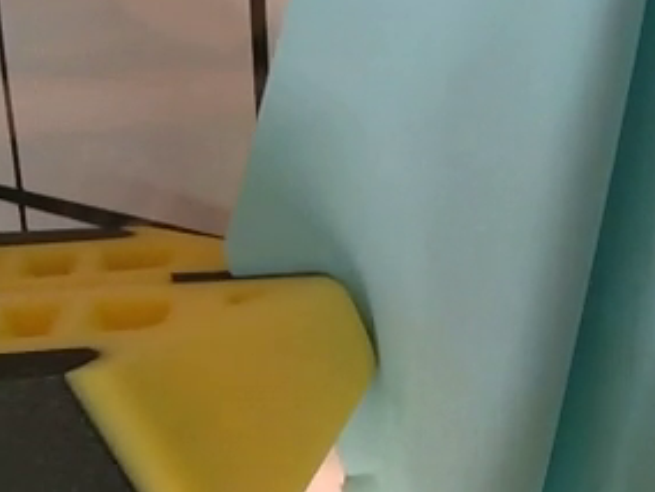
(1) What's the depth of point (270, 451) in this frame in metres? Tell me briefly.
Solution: 0.108 m from the camera.
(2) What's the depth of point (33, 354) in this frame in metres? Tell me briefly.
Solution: 0.100 m from the camera.
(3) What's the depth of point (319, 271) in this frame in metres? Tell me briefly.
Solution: 0.123 m from the camera.
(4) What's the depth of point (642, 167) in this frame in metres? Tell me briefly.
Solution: 0.090 m from the camera.
